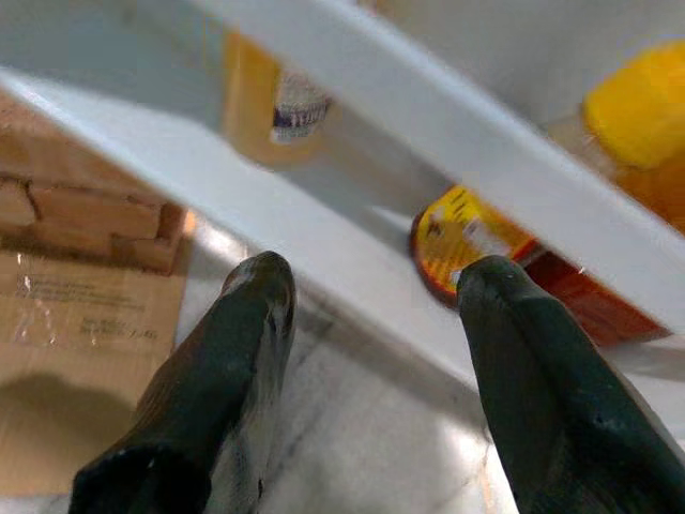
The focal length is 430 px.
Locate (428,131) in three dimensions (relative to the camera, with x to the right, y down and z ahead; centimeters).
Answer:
(2.4, -3.5, 12.3)

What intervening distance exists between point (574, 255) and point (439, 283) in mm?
77

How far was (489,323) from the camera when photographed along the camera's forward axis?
8.4cm

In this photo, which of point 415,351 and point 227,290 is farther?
point 415,351

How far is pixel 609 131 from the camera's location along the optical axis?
128 mm

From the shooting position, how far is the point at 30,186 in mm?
328

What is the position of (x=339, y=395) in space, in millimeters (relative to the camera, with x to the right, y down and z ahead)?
(-4, 155, 478)

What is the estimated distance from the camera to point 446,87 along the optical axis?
11.2 cm

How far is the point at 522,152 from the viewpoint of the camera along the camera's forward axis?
115 millimetres

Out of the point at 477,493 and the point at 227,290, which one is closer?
the point at 227,290

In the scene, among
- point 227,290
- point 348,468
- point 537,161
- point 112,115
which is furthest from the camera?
point 348,468

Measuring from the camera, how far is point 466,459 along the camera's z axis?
498 mm

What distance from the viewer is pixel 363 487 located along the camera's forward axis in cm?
44.6

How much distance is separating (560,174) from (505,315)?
59mm

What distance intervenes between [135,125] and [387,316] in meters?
0.145

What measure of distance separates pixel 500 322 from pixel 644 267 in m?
0.075

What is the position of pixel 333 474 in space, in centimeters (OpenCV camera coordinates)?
(-1.0, 22.4, 44.2)

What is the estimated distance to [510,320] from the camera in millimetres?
73

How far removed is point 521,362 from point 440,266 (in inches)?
5.20

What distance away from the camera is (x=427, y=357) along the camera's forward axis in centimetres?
20.7

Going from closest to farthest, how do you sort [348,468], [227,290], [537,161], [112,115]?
1. [227,290]
2. [537,161]
3. [112,115]
4. [348,468]

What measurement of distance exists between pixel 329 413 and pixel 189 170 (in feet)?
1.126

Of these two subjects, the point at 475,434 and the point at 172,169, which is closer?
the point at 172,169
